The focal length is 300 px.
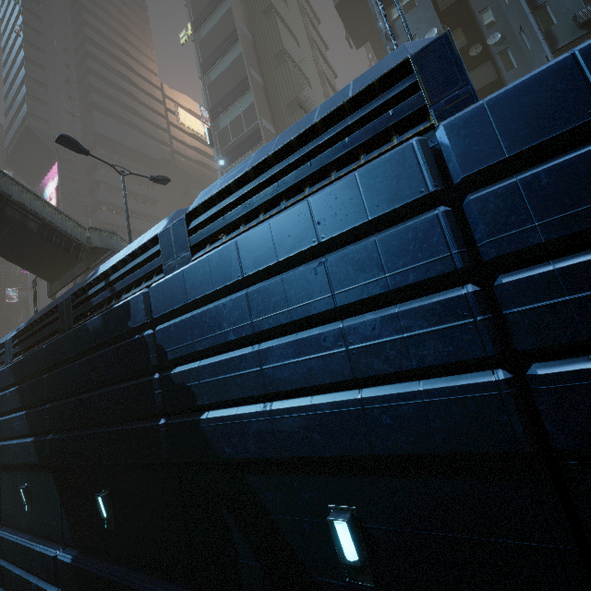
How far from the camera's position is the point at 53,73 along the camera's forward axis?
4197cm

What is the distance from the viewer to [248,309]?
4.82m

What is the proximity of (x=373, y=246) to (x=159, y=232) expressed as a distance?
5.46 metres

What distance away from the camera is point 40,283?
40406mm

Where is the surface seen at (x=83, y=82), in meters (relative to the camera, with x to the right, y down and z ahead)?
(-31.60, -31.74, 44.06)

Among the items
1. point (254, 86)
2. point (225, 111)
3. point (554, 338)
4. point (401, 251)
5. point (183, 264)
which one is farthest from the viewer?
point (225, 111)

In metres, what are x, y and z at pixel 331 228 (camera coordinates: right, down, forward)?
(0.50, -0.92, 4.07)

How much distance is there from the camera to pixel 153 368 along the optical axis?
20.7 feet

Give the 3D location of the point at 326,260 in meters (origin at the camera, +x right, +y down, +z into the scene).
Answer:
(0.43, -0.48, 4.09)

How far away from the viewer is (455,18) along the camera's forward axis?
17.7 m

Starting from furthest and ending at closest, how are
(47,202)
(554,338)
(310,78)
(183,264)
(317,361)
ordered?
(310,78), (47,202), (183,264), (317,361), (554,338)

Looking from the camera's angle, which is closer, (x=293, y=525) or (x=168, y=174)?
(x=293, y=525)

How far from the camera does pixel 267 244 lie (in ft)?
15.4

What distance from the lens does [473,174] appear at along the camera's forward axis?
3.19 metres

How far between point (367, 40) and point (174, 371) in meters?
42.4

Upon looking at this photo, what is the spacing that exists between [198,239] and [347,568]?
604 cm

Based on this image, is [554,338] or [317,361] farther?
[317,361]

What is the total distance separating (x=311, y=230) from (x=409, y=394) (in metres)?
2.49

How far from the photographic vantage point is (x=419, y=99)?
395 centimetres

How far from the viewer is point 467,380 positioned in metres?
3.13

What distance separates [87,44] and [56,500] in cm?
5975

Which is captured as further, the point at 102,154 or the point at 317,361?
the point at 102,154

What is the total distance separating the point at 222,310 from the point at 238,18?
1507 inches
